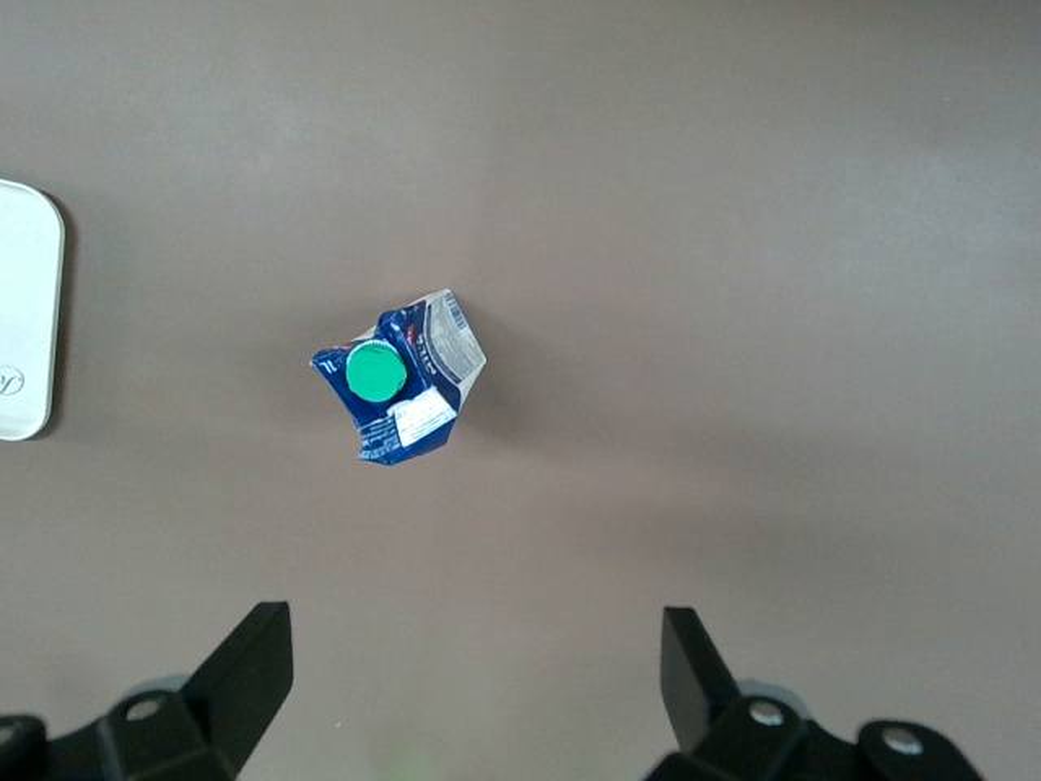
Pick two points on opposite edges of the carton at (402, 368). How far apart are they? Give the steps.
True span ≈ 7.9 cm
Edges: (377, 320), (441, 443)
Apparent span = sqrt((441 - 377)^2 + (443 - 320)^2) = 139 px
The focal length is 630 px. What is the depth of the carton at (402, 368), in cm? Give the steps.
Distance = focal length * true span / apparent span = 630 * 7.9 / 139 = 35.8 cm
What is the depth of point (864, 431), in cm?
55.2
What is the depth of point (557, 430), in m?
0.554
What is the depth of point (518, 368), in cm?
54.4
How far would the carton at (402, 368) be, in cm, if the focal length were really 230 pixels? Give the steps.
Distance = focal length * true span / apparent span = 230 * 7.9 / 139 = 13.1 cm
